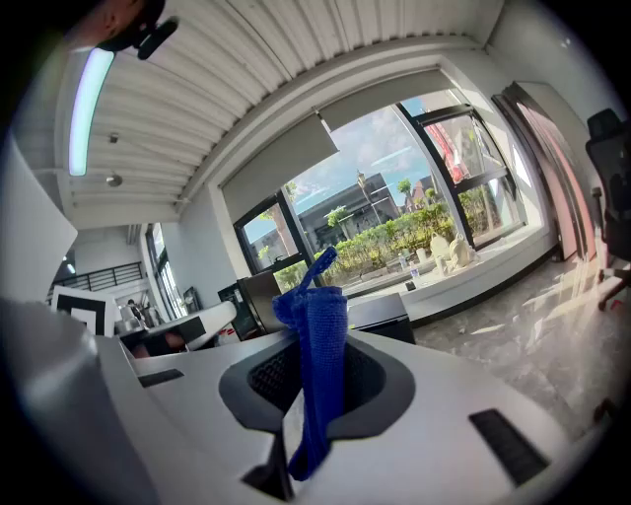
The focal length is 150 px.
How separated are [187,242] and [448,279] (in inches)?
144.51

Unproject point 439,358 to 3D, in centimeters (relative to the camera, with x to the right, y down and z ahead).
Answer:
(6.2, 5.4, 5.6)

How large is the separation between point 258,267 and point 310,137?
1846mm

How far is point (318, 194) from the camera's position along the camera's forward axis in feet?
5.58

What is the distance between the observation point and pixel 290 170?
156.9 cm

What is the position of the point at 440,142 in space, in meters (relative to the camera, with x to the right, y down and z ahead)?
(1.293, -1.223, 1.117)

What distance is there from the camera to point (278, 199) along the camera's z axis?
174.2 cm

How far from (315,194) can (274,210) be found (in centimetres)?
56.8

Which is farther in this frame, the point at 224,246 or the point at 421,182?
the point at 224,246

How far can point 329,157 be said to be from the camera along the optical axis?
155.9 cm

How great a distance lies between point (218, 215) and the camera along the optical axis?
1830 millimetres

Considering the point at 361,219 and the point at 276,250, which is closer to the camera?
the point at 361,219

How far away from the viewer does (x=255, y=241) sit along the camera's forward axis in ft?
6.74

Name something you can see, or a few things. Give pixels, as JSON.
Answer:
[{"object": "mini fridge", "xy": [387, 313]}, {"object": "blue cloth", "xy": [317, 395]}]

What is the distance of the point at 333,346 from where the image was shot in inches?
3.06

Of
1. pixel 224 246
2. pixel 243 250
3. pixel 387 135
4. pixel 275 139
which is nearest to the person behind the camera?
pixel 387 135

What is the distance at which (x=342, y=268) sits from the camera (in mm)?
1770

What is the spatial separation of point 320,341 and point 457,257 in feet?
5.20
